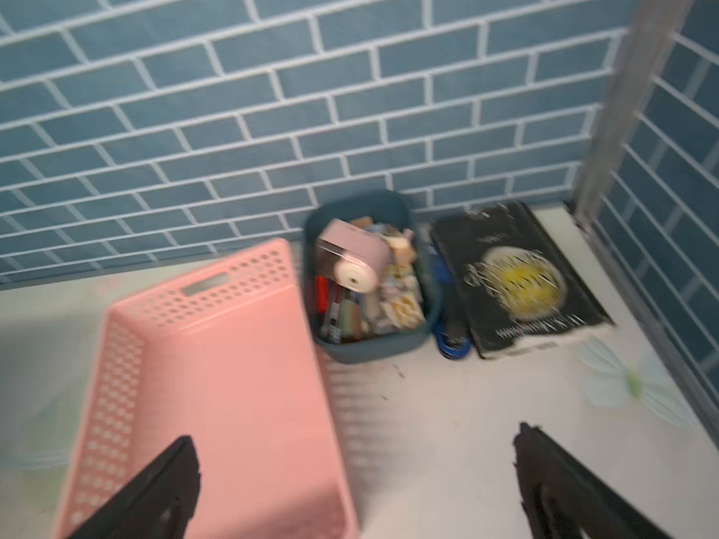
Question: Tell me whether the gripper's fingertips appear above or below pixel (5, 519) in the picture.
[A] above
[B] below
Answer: [A]

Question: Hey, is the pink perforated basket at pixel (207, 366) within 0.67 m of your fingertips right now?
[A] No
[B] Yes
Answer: [B]

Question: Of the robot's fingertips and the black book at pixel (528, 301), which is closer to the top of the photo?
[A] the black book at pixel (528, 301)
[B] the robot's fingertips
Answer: [A]

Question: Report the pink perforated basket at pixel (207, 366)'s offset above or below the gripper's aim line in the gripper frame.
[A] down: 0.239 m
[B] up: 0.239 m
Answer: [A]

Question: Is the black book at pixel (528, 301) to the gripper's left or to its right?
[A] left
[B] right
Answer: [B]

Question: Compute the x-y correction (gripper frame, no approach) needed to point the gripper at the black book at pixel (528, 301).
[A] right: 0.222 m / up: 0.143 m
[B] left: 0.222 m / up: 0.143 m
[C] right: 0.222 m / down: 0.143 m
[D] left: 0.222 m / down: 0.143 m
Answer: [C]

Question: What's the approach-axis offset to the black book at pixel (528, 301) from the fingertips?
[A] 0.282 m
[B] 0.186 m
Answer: [A]

